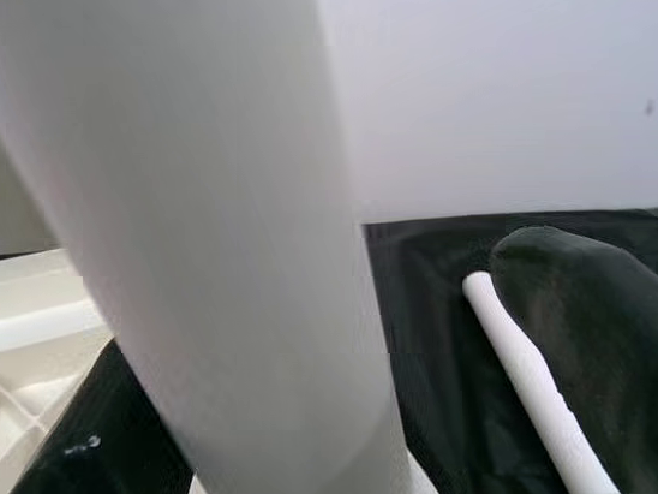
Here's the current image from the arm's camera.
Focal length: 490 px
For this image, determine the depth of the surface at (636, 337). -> 6.4 cm
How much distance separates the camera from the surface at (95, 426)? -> 6.3 cm
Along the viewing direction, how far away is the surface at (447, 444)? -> 31.2 cm
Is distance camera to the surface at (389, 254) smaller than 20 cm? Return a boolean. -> false
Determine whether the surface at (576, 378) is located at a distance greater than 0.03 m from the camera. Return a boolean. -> true
